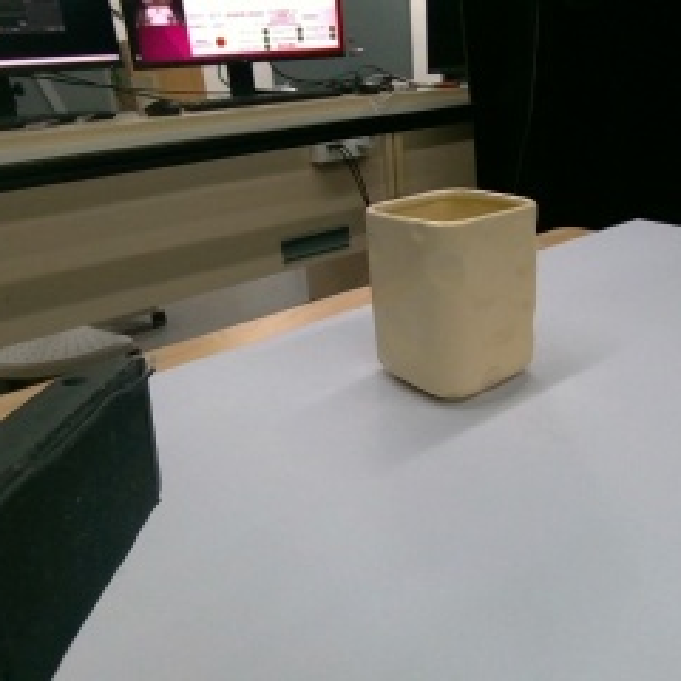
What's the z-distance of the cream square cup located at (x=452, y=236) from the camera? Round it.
32 centimeters from the camera.
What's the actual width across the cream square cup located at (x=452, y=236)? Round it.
Around 10 centimeters across.
